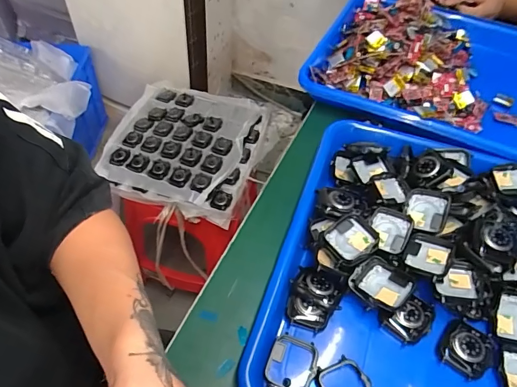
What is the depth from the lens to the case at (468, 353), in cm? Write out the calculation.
Opposite edges: (441, 335), (491, 365)
Actual span across the view ~ 4.8 cm
Apparent span = sqrt((491 - 441)**2 + (365 - 335)**2) = 58 px
Focal length ~ 390 px
Depth = focal length * actual span / apparent span = 390 * 4.8 / 58 = 32.3 cm
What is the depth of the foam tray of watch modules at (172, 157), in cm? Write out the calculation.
Opposite edges: (117, 125), (254, 168)
Actual span across the view ~ 32.7 cm
Apparent span = sqrt((254 - 117)**2 + (168 - 125)**2) = 144 px
Depth = focal length * actual span / apparent span = 390 * 32.7 / 144 = 88.6 cm
